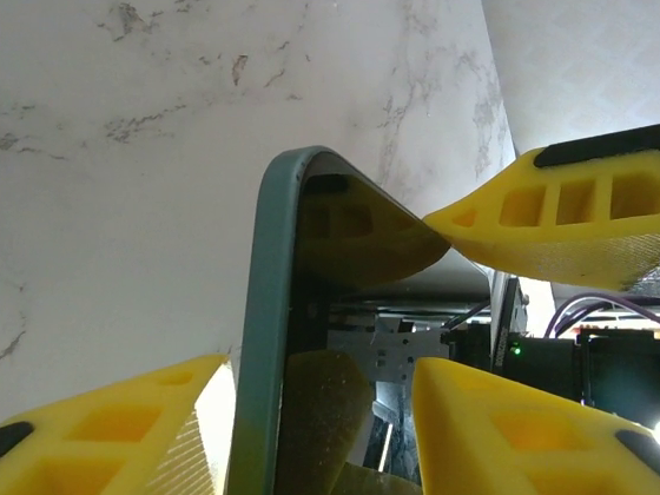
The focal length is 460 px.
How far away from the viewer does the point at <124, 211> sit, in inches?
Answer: 4.9in.
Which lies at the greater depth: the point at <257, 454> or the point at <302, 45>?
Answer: The point at <302, 45>.
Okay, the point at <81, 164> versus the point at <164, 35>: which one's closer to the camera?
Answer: The point at <81, 164>.
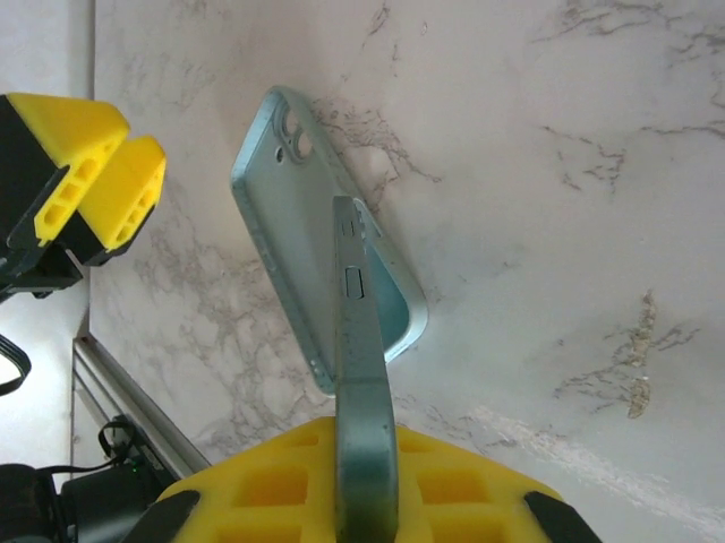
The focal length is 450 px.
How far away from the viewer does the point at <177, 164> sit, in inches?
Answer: 13.6in.
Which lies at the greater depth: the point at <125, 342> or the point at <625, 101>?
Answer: The point at <125, 342>.
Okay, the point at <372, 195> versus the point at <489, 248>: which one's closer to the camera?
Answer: The point at <489, 248>.
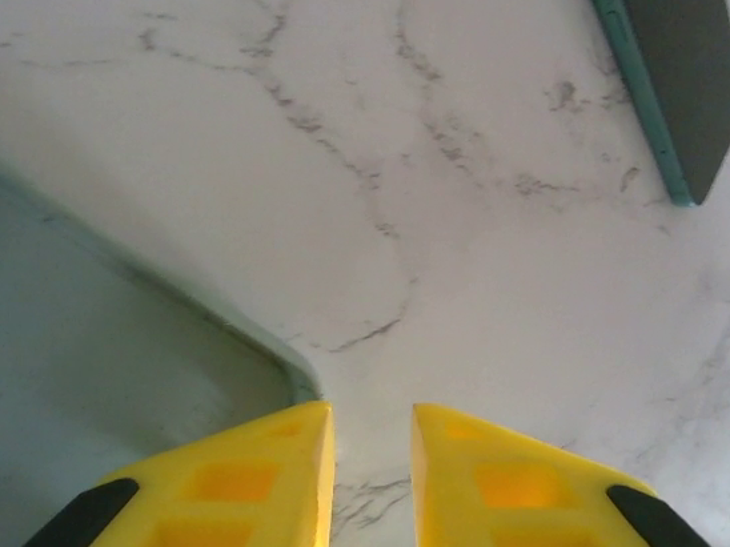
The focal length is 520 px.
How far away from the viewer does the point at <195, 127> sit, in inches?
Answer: 3.5in.
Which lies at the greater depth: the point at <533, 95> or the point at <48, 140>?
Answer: The point at <533, 95>.
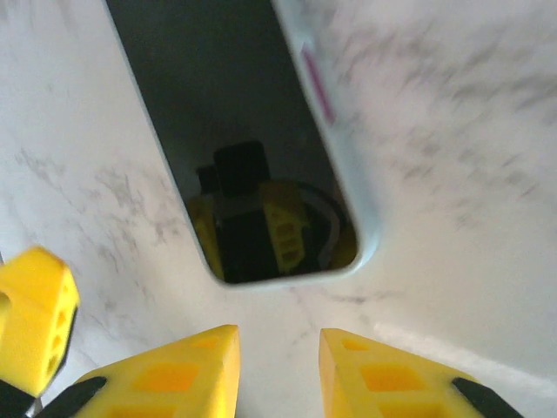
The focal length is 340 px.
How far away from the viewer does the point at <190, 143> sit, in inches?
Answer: 4.9in.
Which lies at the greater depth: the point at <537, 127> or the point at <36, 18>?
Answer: The point at <36, 18>.
